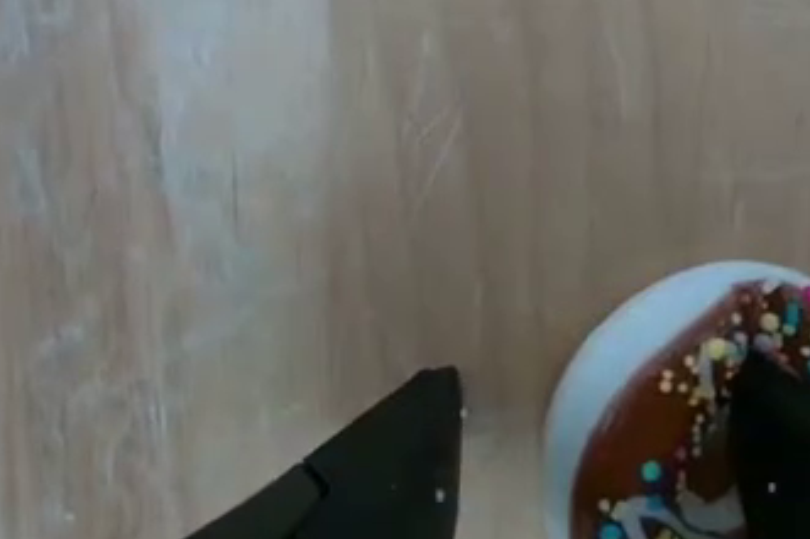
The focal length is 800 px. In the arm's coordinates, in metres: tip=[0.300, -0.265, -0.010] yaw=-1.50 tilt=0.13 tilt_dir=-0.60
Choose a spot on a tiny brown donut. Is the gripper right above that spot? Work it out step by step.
Tiny brown donut: at (705, 471)
Going straight down, the gripper lands at: (588, 383)
Offset right in the image ≈ 0.012 m
Offset up in the image ≈ -0.005 m
Image right, in the arm's axes = (cos(yaw), sin(yaw)) = (cos(-1.50), sin(-1.50)) = (0.071, -0.997)
Image up, in the arm's axes = (-sin(yaw), cos(yaw)) = (0.997, 0.071)
Move = offset right × image right + offset up × image up = 0.012 × (0.071, -0.997) + (-0.005) × (0.997, 0.071) = (-0.004, -0.012) m
New position = tip + move = (0.300, -0.265) + (-0.004, -0.012) = (0.296, -0.277) m
Distance to move = √((-0.004)² + (-0.012)²) = 0.013 m
Lined up (within 0.02 m)? 0.013 < 0.02, so yes
